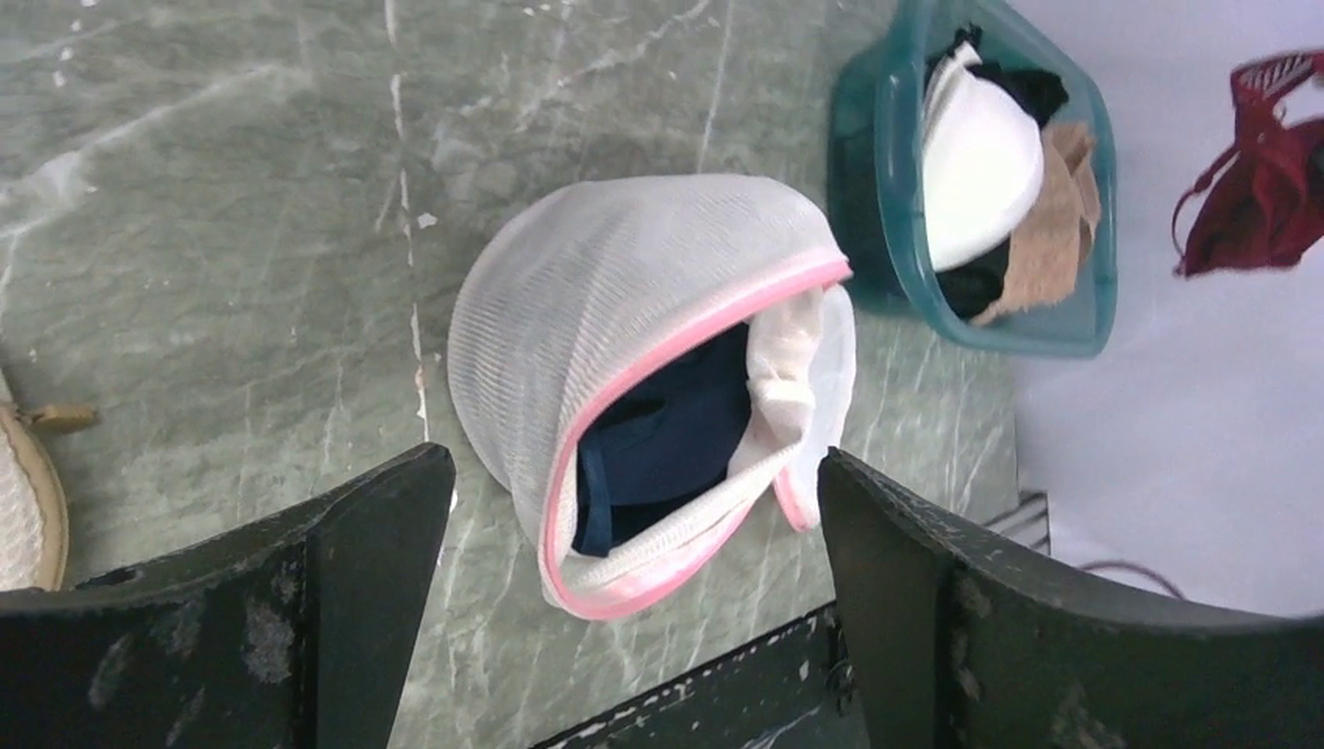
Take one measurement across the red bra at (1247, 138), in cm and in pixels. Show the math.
Physical span: about 16.9 cm
Endpoints: (1247, 64), (1247, 269)
Span in pixels = 269 - 64 = 205 px
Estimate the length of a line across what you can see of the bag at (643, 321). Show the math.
Physical span: about 16.0 cm
Endpoints: (578, 184), (739, 523)
Span in pixels = sqrt((739 - 578)^2 + (523 - 184)^2) = 375 px
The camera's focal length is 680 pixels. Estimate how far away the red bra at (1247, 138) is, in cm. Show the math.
Depth = focal length * physical span / span in pixels = 680 * 16.9 / 205 = 56.1 cm
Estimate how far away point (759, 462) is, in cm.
32.0
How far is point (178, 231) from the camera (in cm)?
23.9
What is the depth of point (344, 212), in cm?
27.5
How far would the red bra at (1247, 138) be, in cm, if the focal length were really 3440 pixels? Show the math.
Depth = focal length * physical span / span in pixels = 3440 * 16.9 / 205 = 283.6 cm
